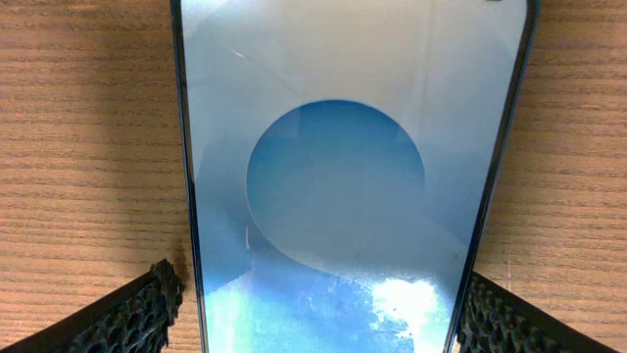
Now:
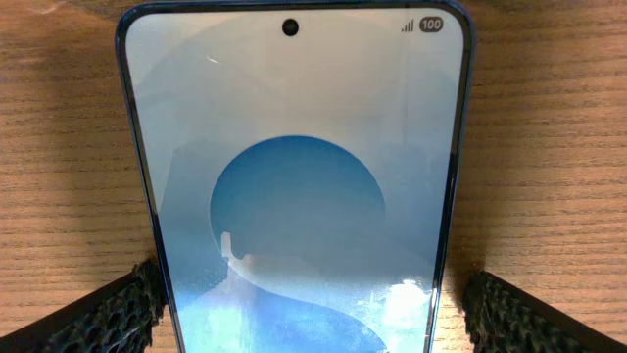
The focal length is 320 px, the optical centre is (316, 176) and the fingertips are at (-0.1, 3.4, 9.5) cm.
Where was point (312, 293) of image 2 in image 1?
[339, 276]
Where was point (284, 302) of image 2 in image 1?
[311, 286]
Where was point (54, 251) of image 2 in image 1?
[94, 238]
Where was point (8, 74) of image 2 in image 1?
[57, 20]
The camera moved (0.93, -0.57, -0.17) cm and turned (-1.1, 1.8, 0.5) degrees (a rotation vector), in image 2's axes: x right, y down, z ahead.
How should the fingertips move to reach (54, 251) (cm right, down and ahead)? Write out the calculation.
Match in image 1: (94, 238)
Lens distortion: small
Without the rotation = (94, 238) rotated by (1.1, -1.8, -0.5) degrees = (80, 235)
Disparity in x = 80 - 54 = 26 px
Pixels from centre = 80 - 316 = -236 px
Depth = (focal length * move right - pixels from centre * move ahead) / disparity = (320 * 0.93 - (-236) * (-0.17)) / 26 = (297.6 - 40.12) / 26 = 257.48 / 26 = 9.9 cm
Right of the camera: about -8.3 cm
Down from the camera: about 2.4 cm
From the fingertips = (right, down, depth) - fingertips = (-8.3, 2.4, 9.9) - (-0.1, 3.4, 9.5) = (-8.2, -1.0, 0.4) cm
Between the fingers? no
